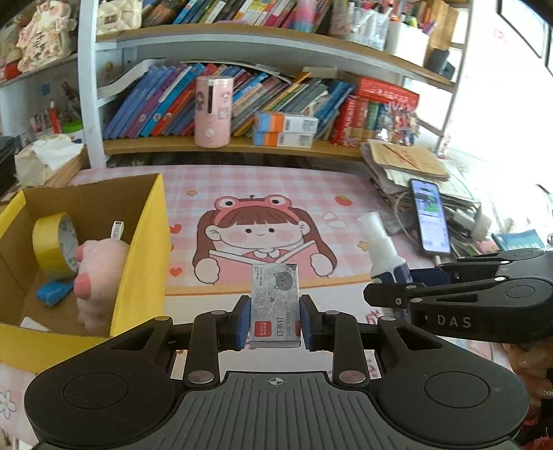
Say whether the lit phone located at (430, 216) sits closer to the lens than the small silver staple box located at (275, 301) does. nope
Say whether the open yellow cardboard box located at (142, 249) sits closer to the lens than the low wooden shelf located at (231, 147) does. yep
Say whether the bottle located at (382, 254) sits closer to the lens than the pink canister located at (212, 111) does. yep
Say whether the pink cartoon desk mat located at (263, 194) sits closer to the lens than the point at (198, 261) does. nope
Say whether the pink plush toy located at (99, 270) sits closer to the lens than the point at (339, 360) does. nope
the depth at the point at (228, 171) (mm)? 555 mm
